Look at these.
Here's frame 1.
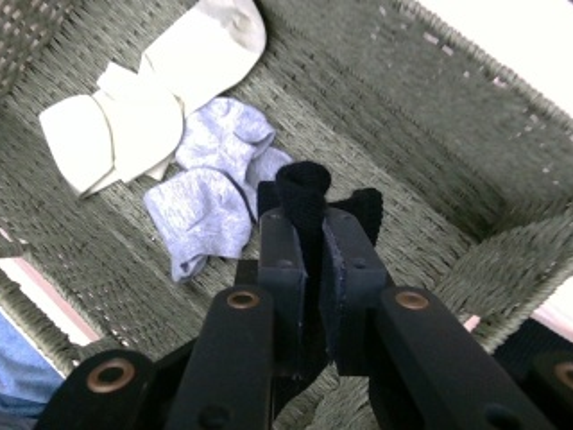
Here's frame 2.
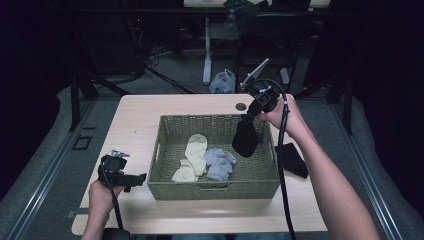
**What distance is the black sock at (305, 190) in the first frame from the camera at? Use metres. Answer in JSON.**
{"estimate_m": 0.102}

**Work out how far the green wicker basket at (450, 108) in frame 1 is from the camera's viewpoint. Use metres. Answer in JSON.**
{"estimate_m": 0.237}

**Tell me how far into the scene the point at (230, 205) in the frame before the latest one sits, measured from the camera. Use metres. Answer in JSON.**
{"estimate_m": 0.288}

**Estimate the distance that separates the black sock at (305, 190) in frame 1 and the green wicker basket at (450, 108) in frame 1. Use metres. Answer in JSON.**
{"estimate_m": 0.174}

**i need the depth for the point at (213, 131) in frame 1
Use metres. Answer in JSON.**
{"estimate_m": 0.297}

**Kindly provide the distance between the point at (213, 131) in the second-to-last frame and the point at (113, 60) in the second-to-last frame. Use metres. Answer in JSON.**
{"estimate_m": 0.115}

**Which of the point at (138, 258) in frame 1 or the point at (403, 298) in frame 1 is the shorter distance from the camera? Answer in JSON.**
{"estimate": "point at (403, 298) in frame 1"}

